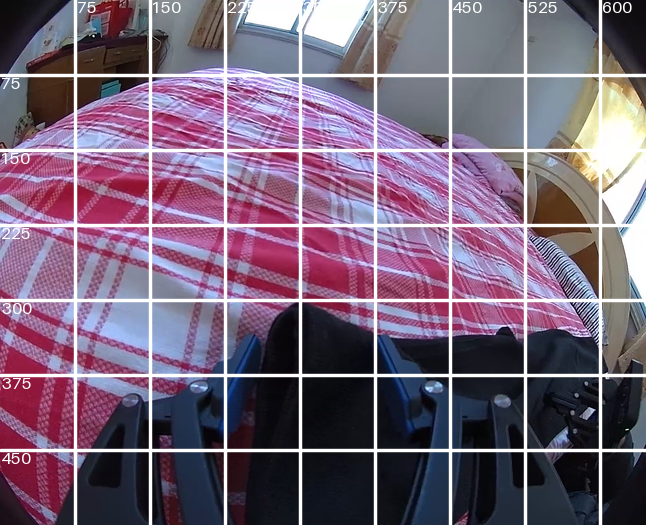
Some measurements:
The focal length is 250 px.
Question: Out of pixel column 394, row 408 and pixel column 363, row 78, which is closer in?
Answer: pixel column 394, row 408

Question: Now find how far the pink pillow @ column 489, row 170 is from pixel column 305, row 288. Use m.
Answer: 1.424 metres

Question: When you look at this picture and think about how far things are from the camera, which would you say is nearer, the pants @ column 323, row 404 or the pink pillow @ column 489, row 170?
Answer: the pants

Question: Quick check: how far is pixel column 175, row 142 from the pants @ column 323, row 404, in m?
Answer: 0.277 metres

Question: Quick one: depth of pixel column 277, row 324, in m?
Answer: 0.118 metres

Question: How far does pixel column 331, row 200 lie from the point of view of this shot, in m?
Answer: 0.248 metres

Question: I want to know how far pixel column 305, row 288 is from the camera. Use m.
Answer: 0.157 metres

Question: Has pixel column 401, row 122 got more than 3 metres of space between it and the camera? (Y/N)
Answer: N

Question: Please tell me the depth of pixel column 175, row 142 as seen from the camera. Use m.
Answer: 0.208 metres

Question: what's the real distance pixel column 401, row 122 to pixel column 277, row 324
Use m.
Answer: 2.420 metres

